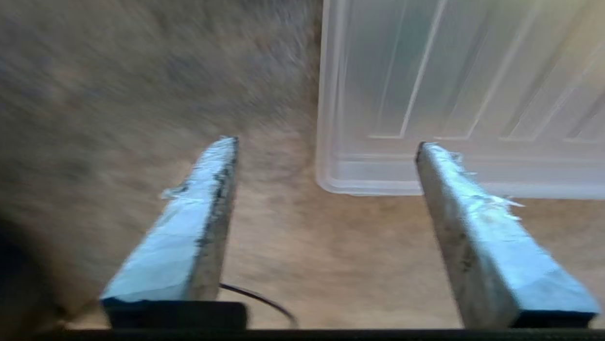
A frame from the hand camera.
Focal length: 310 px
I'm wondering how far the spot at (355, 312) is from the box at (428, 92).
=> 45.5 centimeters.
Any idea how far the spot at (286, 70) is from the spot at (271, 147)?
=> 7.1 centimeters.
whats closer to the camera the spot at (286, 70) or the spot at (355, 312)
=> The spot at (286, 70).
What is the distance between the camera and the spot at (380, 77)?
=> 20.4 centimeters.
For this image, is the box at (428, 92) less than 14 centimeters away from the camera?
=> No.
Assess if the spot at (271, 147) is at a larger distance from the camera than the spot at (281, 235).
=> No.
What's the camera's distance to the spot at (527, 100)?
=> 22.5 centimeters.
Report the depth value at the spot at (506, 88).
=> 21.7 centimeters.
